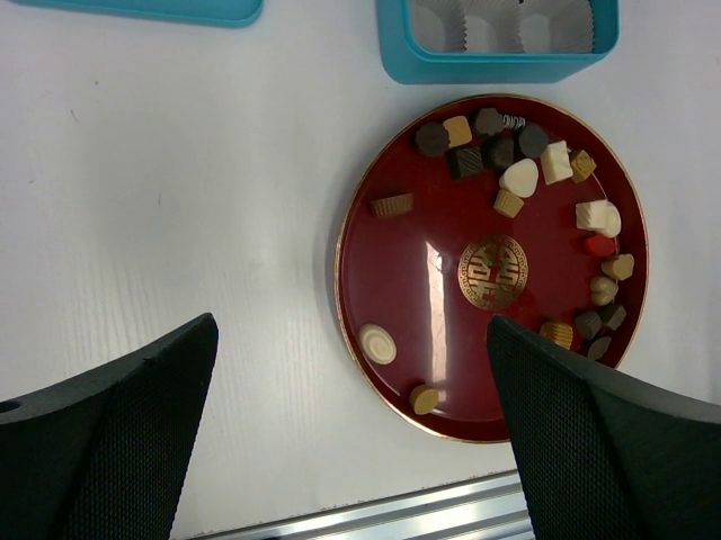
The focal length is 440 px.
Query: Which is the more distant of the spot at (625,83) and the spot at (196,288)?
Result: spot at (625,83)
Query: Depth estimate for the spot at (647,51), please. Report lengths in centimeters. Roughly is fine. Number only.
Result: 42
Query: Which of the spot at (471,24) and the spot at (46,352) is the camera farther from?
Result: spot at (471,24)
